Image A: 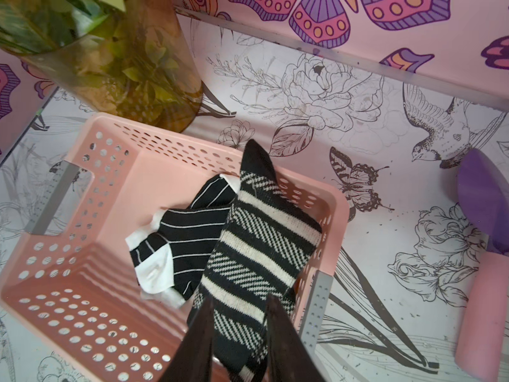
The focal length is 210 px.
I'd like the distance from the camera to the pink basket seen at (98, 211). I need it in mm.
approximately 273 mm
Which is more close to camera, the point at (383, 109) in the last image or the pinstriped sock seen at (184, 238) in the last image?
the pinstriped sock seen at (184, 238) in the last image
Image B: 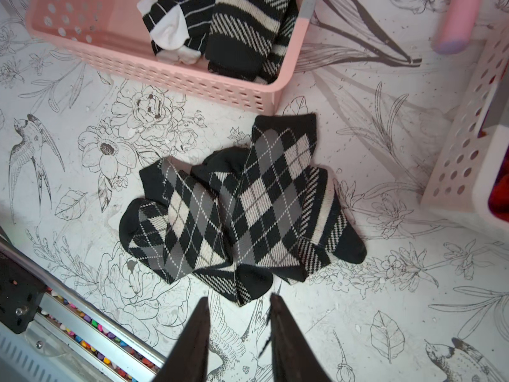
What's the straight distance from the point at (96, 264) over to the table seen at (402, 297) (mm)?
approximately 378 mm
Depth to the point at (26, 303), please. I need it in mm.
approximately 274 mm
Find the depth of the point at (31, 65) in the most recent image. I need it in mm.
approximately 302 mm
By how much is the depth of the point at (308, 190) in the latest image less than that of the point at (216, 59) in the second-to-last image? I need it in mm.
98 mm
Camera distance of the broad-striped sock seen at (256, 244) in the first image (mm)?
approximately 201 mm
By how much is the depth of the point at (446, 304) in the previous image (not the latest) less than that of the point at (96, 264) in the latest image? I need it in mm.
49 mm
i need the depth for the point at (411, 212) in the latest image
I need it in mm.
approximately 248 mm
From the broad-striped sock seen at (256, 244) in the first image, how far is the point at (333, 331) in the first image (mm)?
approximately 125 mm
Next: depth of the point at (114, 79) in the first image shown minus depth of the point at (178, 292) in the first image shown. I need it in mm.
approximately -47 mm
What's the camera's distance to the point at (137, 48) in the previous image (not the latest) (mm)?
approximately 193 mm
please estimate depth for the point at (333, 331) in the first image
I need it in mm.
approximately 233 mm
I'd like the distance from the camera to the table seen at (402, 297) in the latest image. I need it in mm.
approximately 245 mm
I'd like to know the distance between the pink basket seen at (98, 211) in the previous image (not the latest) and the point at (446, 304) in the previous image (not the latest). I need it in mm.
approximately 410 mm
